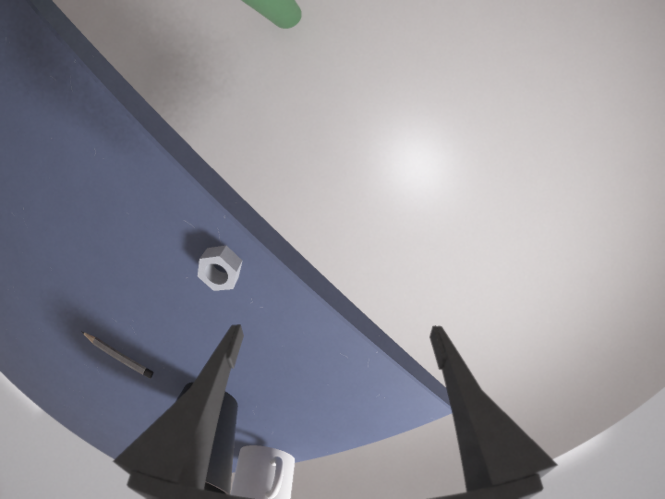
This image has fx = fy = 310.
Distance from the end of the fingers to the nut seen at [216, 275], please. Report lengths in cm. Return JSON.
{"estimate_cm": 11.0}
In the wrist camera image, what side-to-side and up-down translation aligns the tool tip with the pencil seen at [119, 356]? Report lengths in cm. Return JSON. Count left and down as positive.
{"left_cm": 23.2, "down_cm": 14.0}
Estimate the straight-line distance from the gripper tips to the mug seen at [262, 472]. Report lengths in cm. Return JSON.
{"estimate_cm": 33.7}
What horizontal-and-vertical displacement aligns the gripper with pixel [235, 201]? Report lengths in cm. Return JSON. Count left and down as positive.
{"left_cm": 6.7, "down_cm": -2.1}
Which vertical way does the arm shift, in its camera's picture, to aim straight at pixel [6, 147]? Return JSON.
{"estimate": "up"}
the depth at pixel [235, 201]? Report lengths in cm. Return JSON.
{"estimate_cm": 19.5}
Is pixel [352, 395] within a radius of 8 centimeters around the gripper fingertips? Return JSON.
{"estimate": false}
